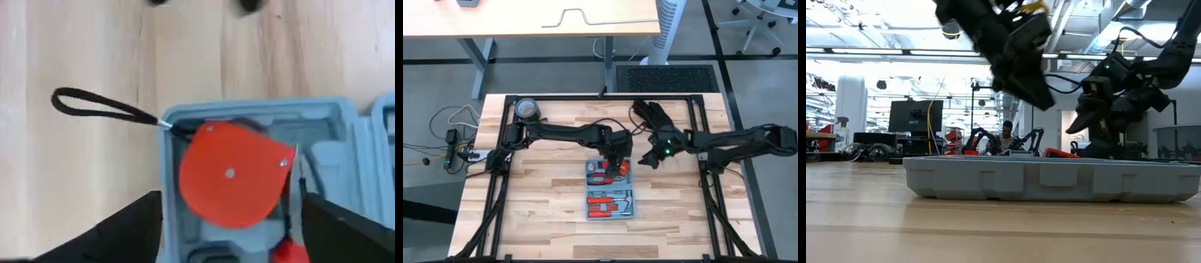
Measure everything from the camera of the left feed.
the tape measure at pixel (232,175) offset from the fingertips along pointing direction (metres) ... 0.052
